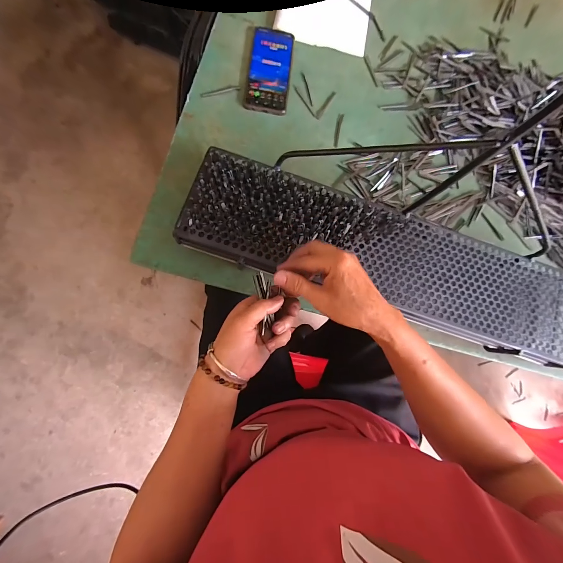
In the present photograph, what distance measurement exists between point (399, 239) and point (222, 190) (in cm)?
26.5

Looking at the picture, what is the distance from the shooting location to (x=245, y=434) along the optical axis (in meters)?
0.374

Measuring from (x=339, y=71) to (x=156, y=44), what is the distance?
952mm

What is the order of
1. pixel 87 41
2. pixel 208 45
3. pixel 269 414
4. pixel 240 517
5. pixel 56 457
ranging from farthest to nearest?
pixel 87 41
pixel 56 457
pixel 208 45
pixel 269 414
pixel 240 517

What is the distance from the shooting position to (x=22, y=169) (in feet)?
3.374

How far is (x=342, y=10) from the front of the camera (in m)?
0.532

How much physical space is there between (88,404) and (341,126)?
1.142 metres

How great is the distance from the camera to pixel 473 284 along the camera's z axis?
0.409 m

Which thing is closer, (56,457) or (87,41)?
(56,457)

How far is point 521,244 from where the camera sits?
19.83 inches

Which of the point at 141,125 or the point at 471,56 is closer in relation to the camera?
the point at 471,56

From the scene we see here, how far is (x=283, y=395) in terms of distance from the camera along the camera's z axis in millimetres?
500

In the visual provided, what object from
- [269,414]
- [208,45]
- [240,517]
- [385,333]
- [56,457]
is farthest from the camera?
[56,457]

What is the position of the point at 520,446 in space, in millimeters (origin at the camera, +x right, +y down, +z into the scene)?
(248, 172, 283)

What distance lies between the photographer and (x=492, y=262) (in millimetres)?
421

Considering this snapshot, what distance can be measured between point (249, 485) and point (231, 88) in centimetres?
58.5

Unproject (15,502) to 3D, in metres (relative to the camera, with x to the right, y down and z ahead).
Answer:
(-0.865, 0.720, 0.887)

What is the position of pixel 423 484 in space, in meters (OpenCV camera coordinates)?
(0.117, 0.167, 0.223)

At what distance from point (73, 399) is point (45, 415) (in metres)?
0.096

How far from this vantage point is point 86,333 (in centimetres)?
96.5

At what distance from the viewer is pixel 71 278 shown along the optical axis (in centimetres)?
97.2

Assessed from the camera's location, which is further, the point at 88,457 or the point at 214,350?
the point at 88,457

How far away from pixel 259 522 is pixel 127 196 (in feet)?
3.637
